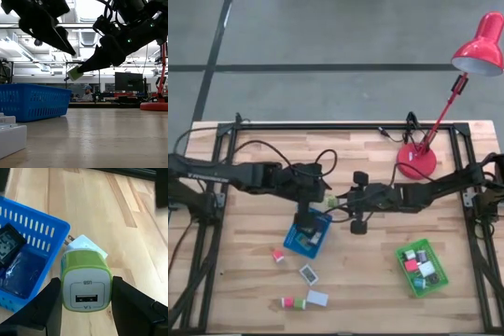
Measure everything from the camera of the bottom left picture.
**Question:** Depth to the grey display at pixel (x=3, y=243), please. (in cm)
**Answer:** Its depth is about 21.1 cm.

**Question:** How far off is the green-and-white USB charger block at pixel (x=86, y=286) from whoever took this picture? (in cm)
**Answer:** About 10.2 cm.

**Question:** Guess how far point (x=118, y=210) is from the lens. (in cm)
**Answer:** That's 37.7 cm.

